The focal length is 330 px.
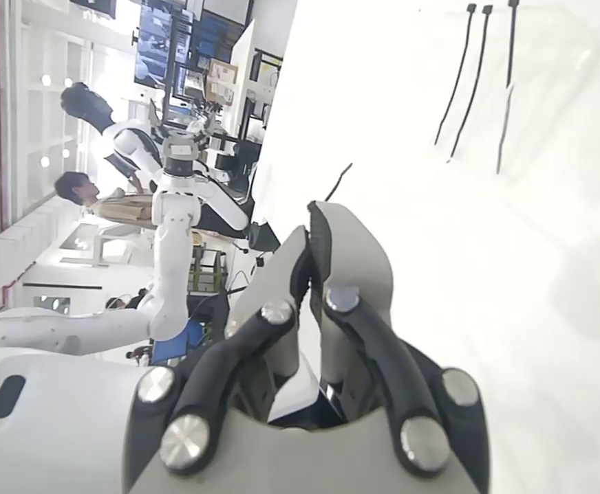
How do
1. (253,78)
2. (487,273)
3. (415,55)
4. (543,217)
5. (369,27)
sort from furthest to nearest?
(253,78)
(369,27)
(415,55)
(487,273)
(543,217)

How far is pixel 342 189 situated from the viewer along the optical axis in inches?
16.13

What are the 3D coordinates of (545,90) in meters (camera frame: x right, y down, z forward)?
(0.156, -0.100, 0.181)

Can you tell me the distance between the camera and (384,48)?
35.1cm

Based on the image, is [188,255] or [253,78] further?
[253,78]

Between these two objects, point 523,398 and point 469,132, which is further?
point 469,132

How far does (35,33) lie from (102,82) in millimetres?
1039

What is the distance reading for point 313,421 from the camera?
0.576 metres

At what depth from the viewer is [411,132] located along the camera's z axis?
293 mm

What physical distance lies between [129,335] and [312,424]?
48.4 cm

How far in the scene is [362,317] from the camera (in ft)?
0.260

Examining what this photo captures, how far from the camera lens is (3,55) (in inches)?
184.61

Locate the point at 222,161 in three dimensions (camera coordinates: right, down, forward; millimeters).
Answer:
(-804, -957, 3367)

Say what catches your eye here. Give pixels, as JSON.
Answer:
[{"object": "held zip tie", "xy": [339, 179]}]

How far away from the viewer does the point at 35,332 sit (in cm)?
62.5

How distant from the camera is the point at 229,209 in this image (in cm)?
213.8

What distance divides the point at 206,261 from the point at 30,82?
4121 millimetres

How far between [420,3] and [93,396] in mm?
649
